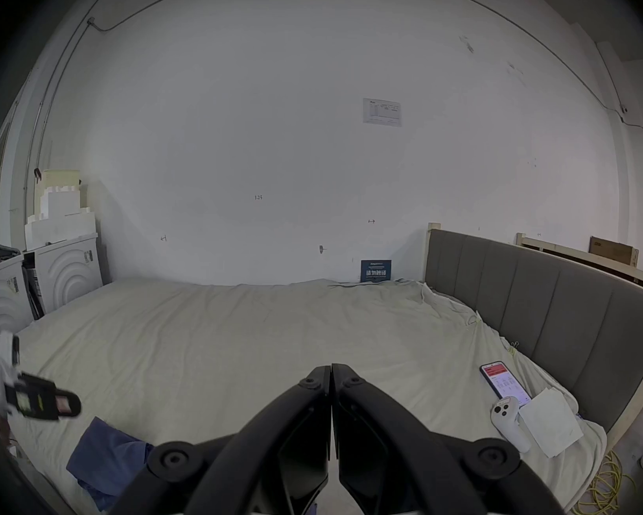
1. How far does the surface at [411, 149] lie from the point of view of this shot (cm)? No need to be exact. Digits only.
110
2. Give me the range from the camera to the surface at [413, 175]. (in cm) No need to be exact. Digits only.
113
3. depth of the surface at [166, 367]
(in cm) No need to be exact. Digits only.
45
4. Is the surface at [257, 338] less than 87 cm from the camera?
yep
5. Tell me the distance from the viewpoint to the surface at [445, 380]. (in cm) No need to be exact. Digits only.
41
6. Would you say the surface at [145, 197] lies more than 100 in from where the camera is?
nope
